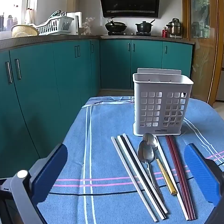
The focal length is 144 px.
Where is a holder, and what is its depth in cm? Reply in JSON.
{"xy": [162, 104], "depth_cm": 34.2}
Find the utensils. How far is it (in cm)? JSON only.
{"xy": [148, 169], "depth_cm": 27.7}
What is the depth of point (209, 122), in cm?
43.8
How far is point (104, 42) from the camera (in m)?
1.799
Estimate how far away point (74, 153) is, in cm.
31.6
